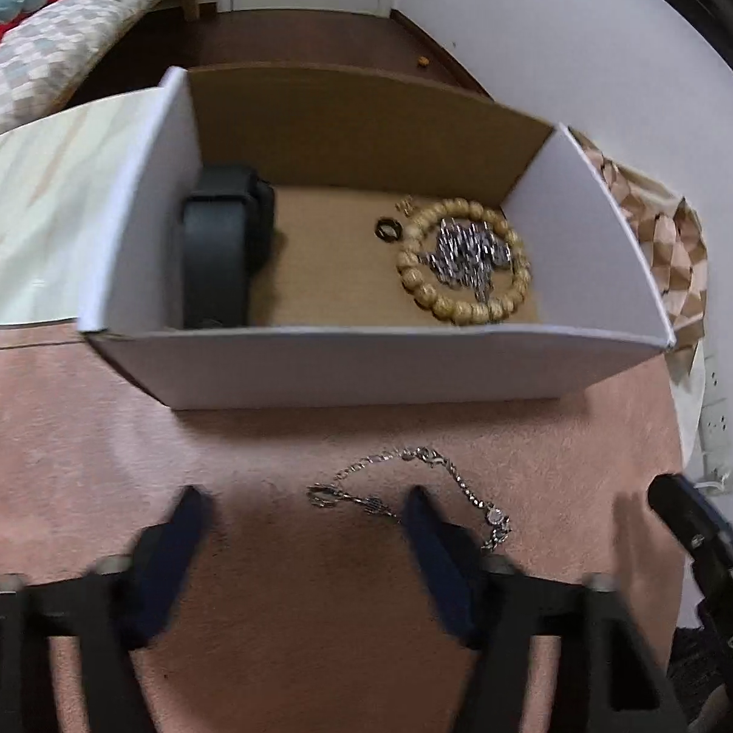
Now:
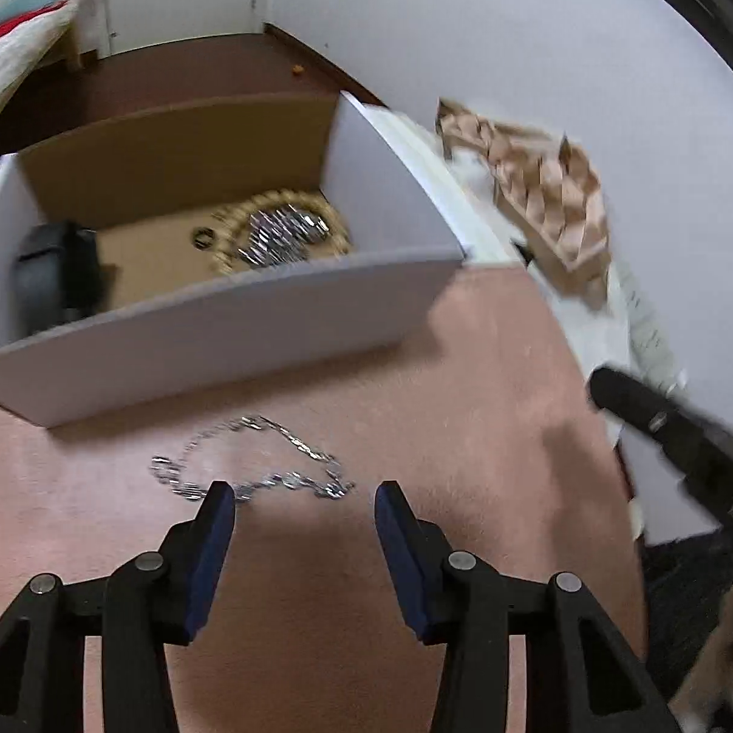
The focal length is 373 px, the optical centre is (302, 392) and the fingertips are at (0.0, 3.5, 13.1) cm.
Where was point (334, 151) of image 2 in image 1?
[533, 179]
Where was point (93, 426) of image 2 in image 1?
[233, 419]
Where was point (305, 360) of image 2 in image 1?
[483, 398]
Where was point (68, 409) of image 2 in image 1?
[212, 398]
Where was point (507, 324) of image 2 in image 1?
[639, 398]
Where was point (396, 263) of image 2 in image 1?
[604, 339]
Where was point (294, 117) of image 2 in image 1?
[499, 128]
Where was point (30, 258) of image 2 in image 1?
[204, 200]
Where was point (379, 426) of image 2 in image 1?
[531, 480]
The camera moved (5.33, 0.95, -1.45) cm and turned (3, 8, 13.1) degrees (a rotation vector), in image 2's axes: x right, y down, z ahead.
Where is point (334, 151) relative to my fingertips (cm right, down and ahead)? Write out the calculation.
In image 1: (533, 179)
Lens distortion: too large to triangulate
Depth by eye ~ 17.8 cm
Right of the camera ~ 1.8 cm
Down from the camera ~ -13.5 cm
Offset = (right, down, depth) - fingertips = (1.8, -13.5, 17.8) - (0.0, 3.5, 13.1) = (1.8, -17.0, 4.7) cm
Between the fingers? no
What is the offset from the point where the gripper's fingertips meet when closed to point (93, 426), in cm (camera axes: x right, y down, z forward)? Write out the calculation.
In image 1: (233, 419)
Lens distortion: too large to triangulate
Depth by eye ~ 14.5 cm
Right of the camera ~ -9.2 cm
Down from the camera ~ 1.5 cm
Offset = (right, down, depth) - fingertips = (-9.2, 1.5, 14.5) - (0.0, 3.5, 13.1) = (-9.2, -2.0, 1.4) cm
Between the fingers? no
